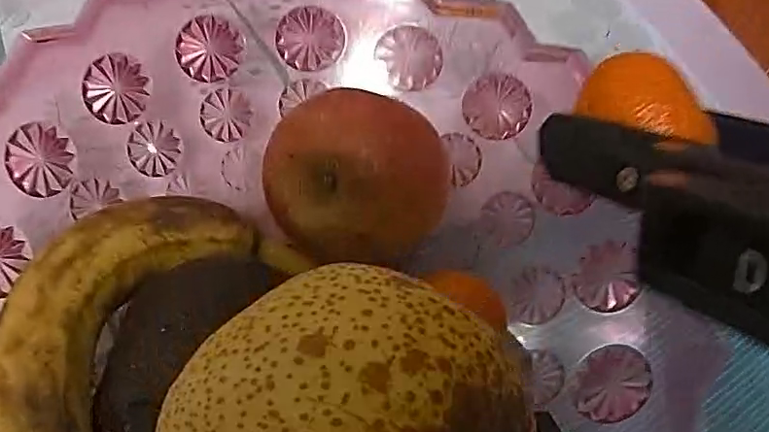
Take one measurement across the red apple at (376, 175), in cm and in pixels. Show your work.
Physical span ≈ 6.6 cm
Edge pixels: (262, 173), (449, 177)
Span in the image = √((449 − 262)² + (177 − 173)²) = 187 px
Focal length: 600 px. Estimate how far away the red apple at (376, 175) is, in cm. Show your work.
Depth = focal length × physical span / span in the image = 600 × 6.6 / 187 = 21.2 cm
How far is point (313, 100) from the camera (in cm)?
20.7
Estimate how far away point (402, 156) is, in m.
0.20
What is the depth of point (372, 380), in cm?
7.8
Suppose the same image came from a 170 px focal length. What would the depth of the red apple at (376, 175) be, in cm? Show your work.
Depth = focal length × physical span / span in the image = 170 × 6.6 / 187 = 6.0 cm
